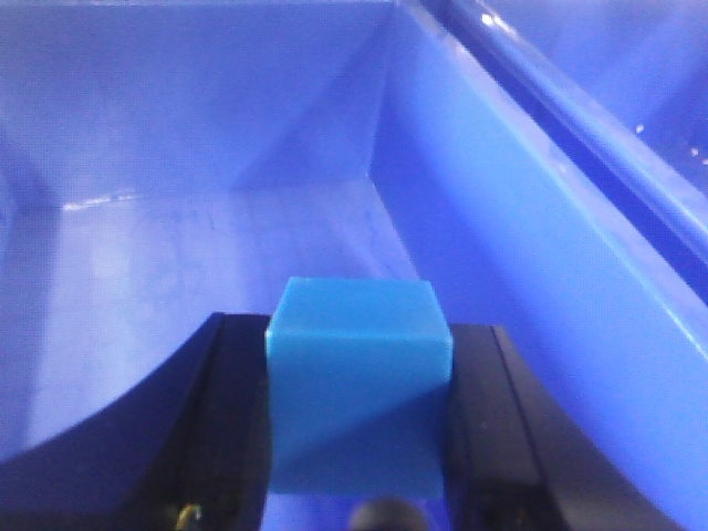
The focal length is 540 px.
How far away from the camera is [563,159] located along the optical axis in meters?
0.28

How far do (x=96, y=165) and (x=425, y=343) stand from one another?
42.1 cm

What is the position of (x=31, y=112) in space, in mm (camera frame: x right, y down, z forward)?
(-229, -95, 408)

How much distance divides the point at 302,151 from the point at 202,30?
13.2 centimetres

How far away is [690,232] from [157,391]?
252 mm

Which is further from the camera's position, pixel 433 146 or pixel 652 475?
pixel 433 146

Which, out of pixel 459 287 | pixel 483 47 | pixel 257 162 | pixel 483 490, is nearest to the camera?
pixel 483 490

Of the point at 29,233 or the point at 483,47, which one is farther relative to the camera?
the point at 29,233

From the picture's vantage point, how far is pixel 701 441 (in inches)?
7.80

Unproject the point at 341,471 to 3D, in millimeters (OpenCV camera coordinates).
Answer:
(0, 45, 106)

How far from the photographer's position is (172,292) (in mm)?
413

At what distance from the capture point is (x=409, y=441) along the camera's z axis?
101mm

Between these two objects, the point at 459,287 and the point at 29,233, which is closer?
the point at 459,287

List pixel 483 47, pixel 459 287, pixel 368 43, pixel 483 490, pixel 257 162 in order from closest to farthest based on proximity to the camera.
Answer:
pixel 483 490, pixel 459 287, pixel 483 47, pixel 368 43, pixel 257 162

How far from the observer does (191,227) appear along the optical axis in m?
0.46

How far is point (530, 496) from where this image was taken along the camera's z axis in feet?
0.22

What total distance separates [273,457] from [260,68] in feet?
1.24

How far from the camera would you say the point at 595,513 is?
0.06 meters

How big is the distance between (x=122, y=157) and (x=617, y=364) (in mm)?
387

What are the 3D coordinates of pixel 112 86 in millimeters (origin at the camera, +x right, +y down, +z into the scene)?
(-171, -115, 411)

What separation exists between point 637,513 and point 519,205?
244mm

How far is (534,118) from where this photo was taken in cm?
34.0

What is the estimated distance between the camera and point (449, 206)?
0.37 m
